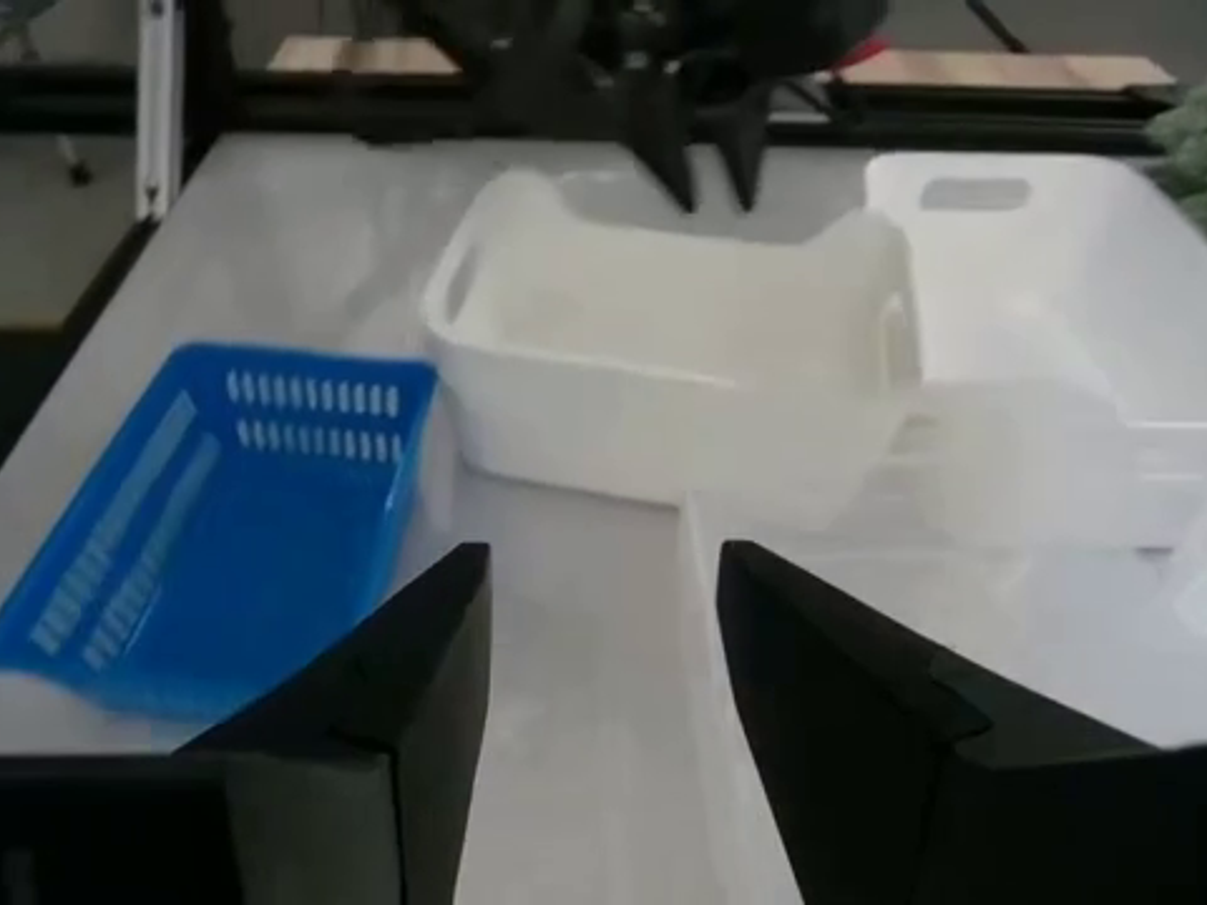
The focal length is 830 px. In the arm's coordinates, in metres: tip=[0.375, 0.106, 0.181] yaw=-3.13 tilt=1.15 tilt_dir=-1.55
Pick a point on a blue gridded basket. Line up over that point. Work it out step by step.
Blue gridded basket: pixel (209, 569)
Going straight down, the gripper lands: below the image
Error right in the image ≈ -0.153 m
Error up in the image ≈ 0.141 m
Image right, in the arm's axes = (cos(yaw), sin(yaw)) = (cos(-3.13), sin(-3.13)) = (-1.000, -0.012)
Image up, in the arm's axes = (-sin(yaw), cos(yaw)) = (0.012, -1.000)
Move = error right × image right + error up × image up = -0.153 × (-1.000, -0.012) + 0.141 × (0.012, -1.000) = (0.155, -0.139) m
New position = tip + move = (0.375, 0.106) + (0.155, -0.139) = (0.530, -0.033) m
Length of the move = √(0.155² + (-0.139)²) = 0.208 m
Lined up already (within 0.02 m)? 0.208 ≥ 0.02, so no
